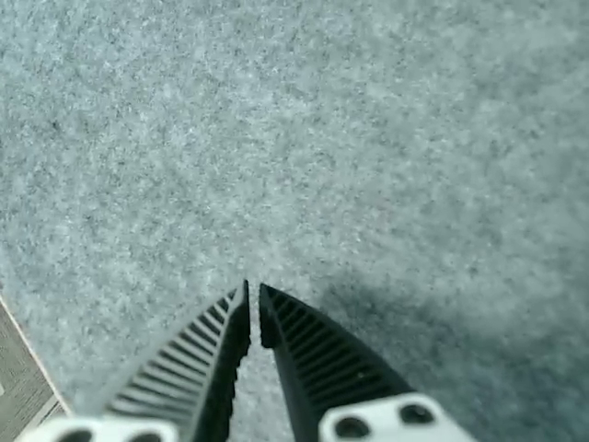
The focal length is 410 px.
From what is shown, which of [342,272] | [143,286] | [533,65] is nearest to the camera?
[533,65]

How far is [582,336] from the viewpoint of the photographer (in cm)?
13.4

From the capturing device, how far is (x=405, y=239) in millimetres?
154

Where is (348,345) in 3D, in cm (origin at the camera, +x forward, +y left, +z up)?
(9.9, -1.3, -2.9)

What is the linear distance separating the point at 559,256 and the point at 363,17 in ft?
0.35

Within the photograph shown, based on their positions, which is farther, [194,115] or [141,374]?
[194,115]

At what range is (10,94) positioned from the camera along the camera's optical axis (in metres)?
0.21

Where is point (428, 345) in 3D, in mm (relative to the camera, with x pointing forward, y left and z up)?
(152, -49, -45)

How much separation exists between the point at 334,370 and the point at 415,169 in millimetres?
86

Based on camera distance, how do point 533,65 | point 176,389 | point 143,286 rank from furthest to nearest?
point 143,286, point 533,65, point 176,389

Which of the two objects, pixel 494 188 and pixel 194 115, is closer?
pixel 494 188

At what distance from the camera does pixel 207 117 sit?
17.9 cm

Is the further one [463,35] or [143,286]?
[143,286]

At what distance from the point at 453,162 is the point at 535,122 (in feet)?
0.09

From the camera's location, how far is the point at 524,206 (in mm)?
140

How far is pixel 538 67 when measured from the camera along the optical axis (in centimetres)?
13.4

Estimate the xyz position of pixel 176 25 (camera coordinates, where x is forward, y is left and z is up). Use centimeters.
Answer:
(17.7, 4.9, 8.4)

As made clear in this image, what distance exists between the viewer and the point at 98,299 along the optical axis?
207mm

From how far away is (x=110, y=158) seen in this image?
19.9cm

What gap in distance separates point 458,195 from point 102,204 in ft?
0.53

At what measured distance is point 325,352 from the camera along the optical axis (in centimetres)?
9.7

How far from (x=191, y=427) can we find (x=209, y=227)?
0.11 metres

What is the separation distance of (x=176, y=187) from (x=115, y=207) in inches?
1.40
